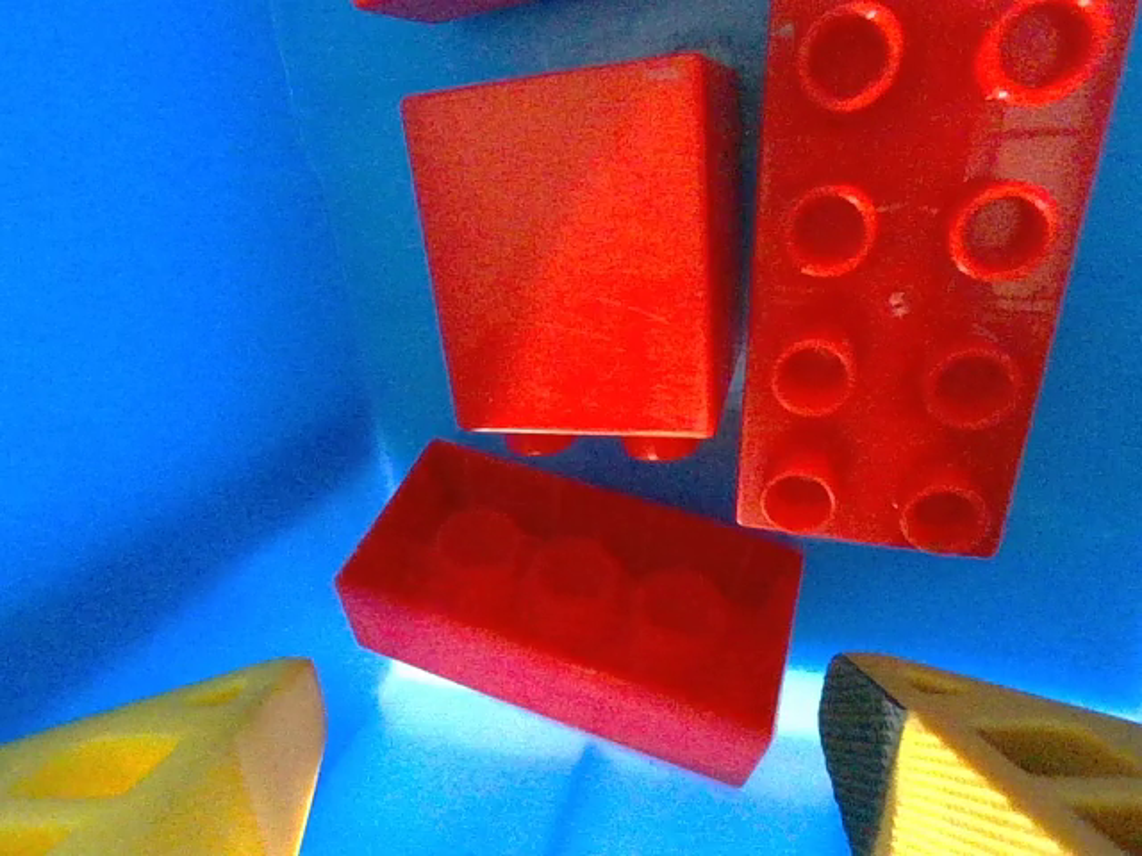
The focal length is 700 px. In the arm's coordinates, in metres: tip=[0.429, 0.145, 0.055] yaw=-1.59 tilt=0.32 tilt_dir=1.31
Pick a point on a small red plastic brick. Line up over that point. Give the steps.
Small red plastic brick: pixel (612, 614)
Where the gripper would land: (573, 694)
Gap right in the picture ≈ 0.005 m
Gap up in the picture ≈ 0.012 m
Picture right, in the arm's axes = (cos(yaw), sin(yaw)) = (cos(-1.59), sin(-1.59)) = (-0.019, -1.000)
Picture up, in the arm's axes = (-sin(yaw), cos(yaw)) = (1.000, -0.019)
Move = gap right × picture right + gap up × picture up = 0.005 × (-0.019, -1.000) + 0.012 × (1.000, -0.019) = (0.012, -0.005) m
Target = tip + move = (0.429, 0.145) + (0.012, -0.005) = (0.441, 0.140) m
Length of the move = √(0.012² + (-0.005)²) = 0.013 m
Lined up before moving (within 0.02 m)? 0.013 < 0.02, so yes
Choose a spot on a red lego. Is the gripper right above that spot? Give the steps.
Red lego: pixel (934, 132)
Where the gripper would land: (573, 694)
Gap right in the picture ≈ 0.034 m
Gap up in the picture ≈ 0.068 m
Picture right, in the arm's axes = (cos(yaw), sin(yaw)) = (cos(-1.59), sin(-1.59)) = (-0.019, -1.000)
Picture up, in the arm's axes = (-sin(yaw), cos(yaw)) = (1.000, -0.019)
Move = gap right × picture right + gap up × picture up = 0.034 × (-0.019, -1.000) + 0.068 × (1.000, -0.019) = (0.067, -0.035) m
Target = tip + move = (0.429, 0.145) + (0.067, -0.035) = (0.496, 0.110) m
Length of the move = √(0.067² + (-0.035)²) = 0.076 m
Lined up (within 0.02 m)? 0.076 ≥ 0.02, so no
